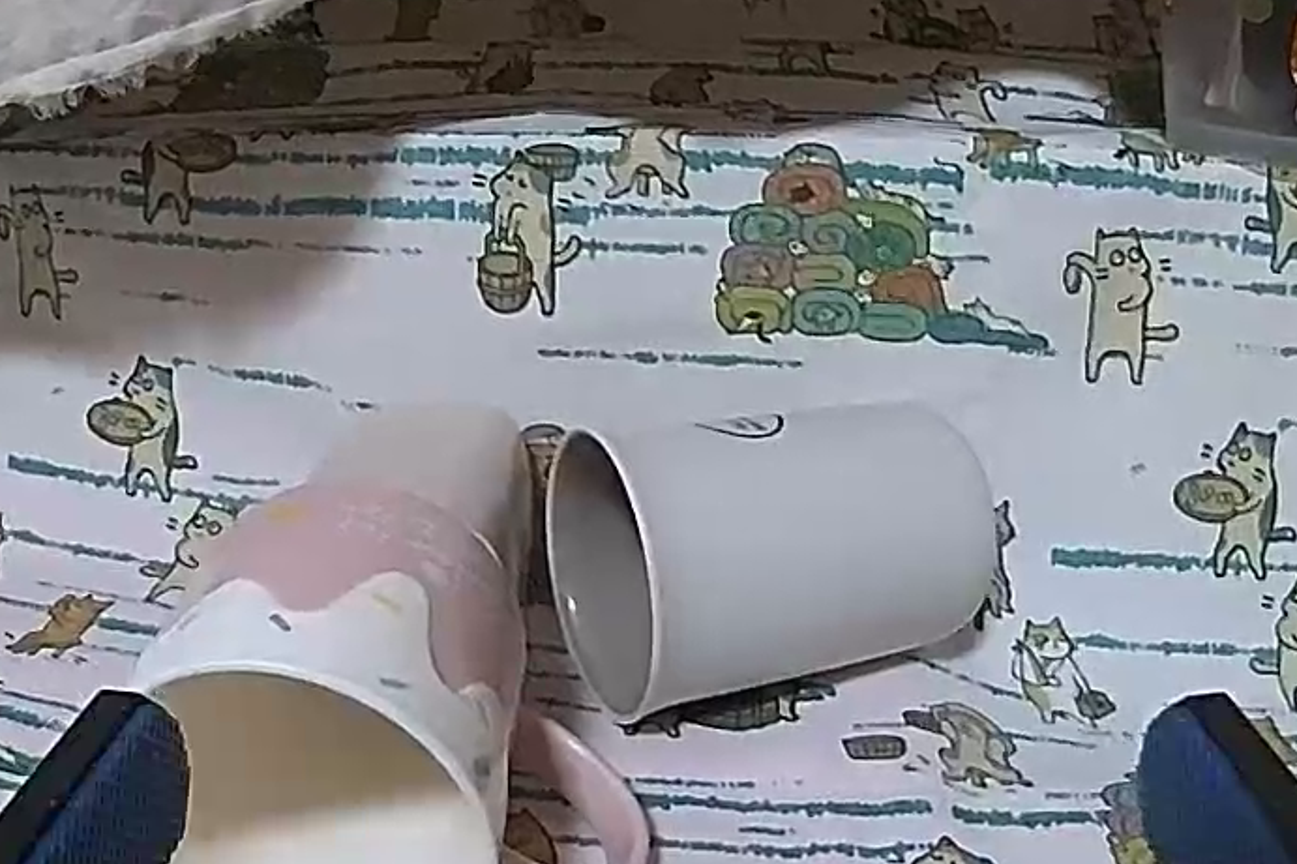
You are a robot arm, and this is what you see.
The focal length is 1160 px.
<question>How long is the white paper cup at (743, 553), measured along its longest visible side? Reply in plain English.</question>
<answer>close to 13.3cm</answer>
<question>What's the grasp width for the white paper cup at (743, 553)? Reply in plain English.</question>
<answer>It measures about 7.2cm.</answer>
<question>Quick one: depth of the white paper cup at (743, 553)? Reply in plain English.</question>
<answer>It's roughly 28.7cm from the lens.</answer>
